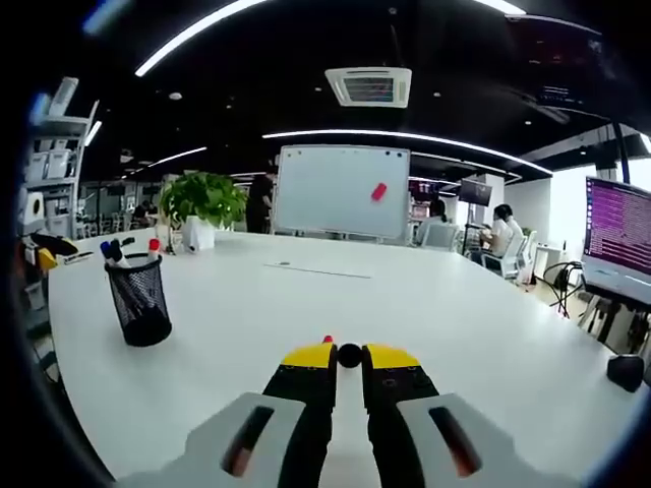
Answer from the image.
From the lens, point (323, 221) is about 1.429 m away.
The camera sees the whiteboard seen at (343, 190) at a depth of 1.373 m.
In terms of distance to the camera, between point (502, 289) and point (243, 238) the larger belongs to point (243, 238).
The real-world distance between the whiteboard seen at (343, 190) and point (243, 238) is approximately 0.700 m.
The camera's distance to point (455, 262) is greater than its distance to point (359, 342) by 0.530 m.
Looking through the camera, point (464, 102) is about 2.200 m away.
